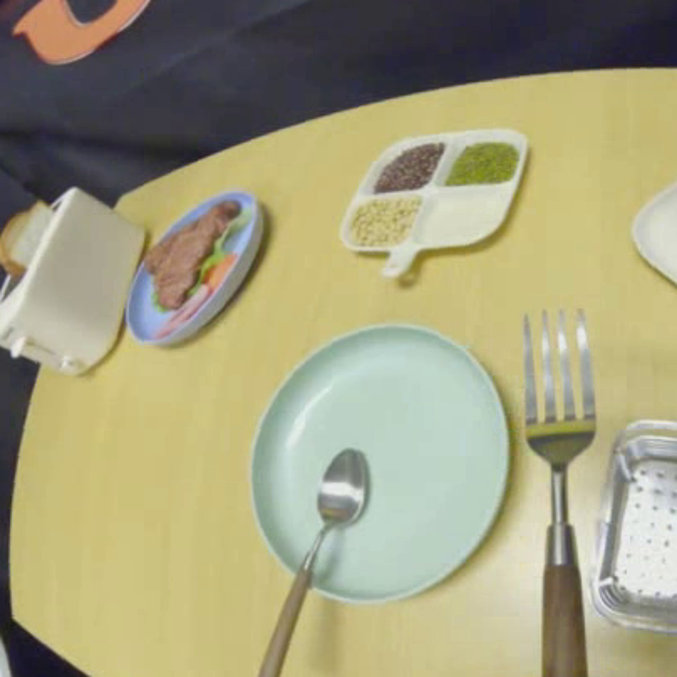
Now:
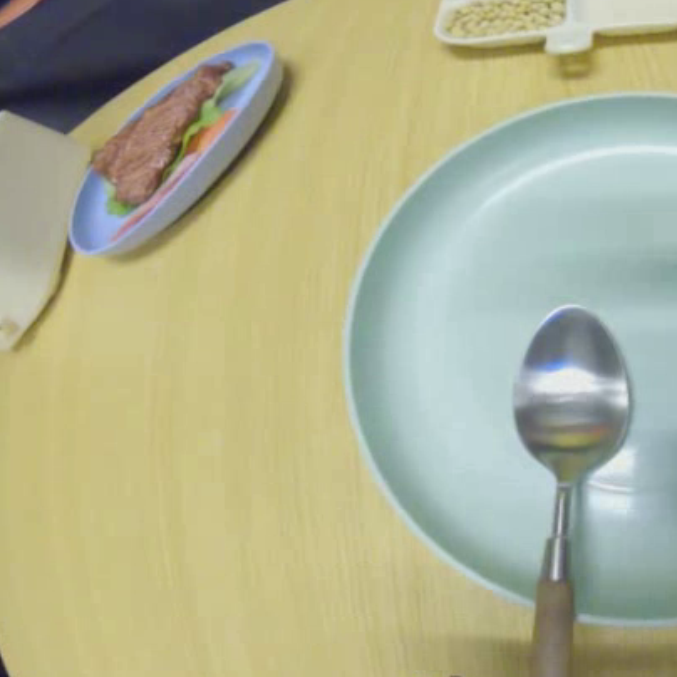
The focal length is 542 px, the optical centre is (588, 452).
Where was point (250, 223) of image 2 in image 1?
[234, 353]
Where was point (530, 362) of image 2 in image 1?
[327, 474]
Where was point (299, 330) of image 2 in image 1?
[246, 430]
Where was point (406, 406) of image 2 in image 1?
[277, 483]
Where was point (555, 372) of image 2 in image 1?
[334, 482]
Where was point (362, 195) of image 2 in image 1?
[288, 354]
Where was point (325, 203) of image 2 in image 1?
[271, 354]
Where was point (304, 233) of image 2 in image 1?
[258, 371]
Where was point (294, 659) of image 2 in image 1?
[211, 596]
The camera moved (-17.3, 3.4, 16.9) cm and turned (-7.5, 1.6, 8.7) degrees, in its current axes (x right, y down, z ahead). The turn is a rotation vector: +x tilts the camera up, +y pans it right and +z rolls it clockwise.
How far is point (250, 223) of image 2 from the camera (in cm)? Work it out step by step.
Match in image 1: (234, 353)
Lens distortion: too large to triangulate
Depth by eye ≈ 22.2 cm
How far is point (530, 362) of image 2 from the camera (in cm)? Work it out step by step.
Match in image 1: (327, 474)
Lens distortion: too large to triangulate
Depth by eye ≈ 18.3 cm
